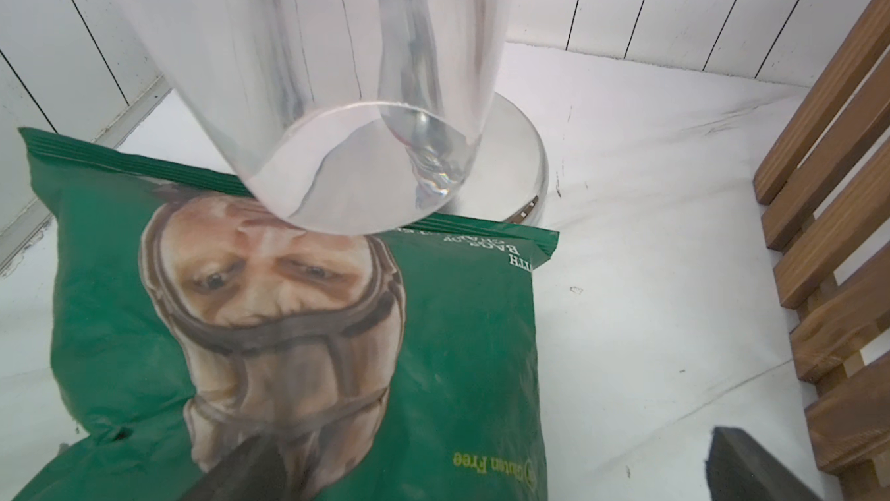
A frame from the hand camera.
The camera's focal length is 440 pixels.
The left/right gap between the gripper fingers and the green crisp bag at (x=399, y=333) measures 0.024 metres left.
The approach-axis offset between the TCP and the green crisp bag is 0.044 metres.
